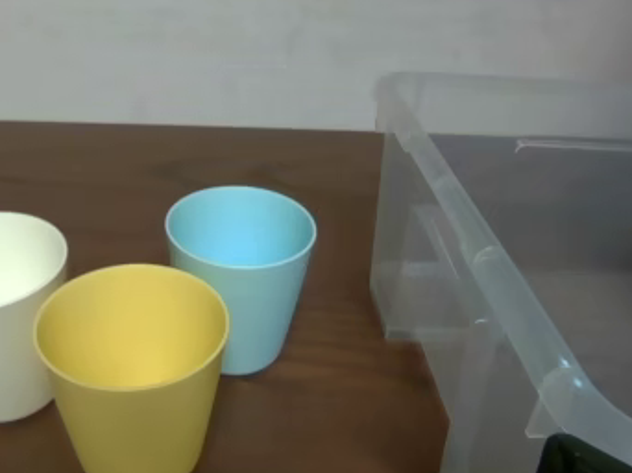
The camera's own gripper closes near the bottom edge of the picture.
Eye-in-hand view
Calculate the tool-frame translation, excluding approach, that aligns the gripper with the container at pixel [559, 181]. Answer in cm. right 20.3 and down 5.0
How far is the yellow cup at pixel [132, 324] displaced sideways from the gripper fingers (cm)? left 4.8
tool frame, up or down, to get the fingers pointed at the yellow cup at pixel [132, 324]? down
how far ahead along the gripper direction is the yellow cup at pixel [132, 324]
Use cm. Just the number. 16.6
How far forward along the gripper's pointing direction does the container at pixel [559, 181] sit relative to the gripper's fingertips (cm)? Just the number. 28.8
